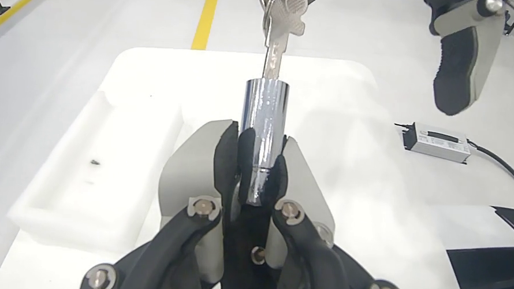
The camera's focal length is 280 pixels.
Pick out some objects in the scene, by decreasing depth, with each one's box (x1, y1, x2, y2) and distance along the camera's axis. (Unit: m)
silver power adapter: [401, 123, 471, 164]; 1.288 m
white foam tray: [9, 91, 184, 253]; 0.406 m

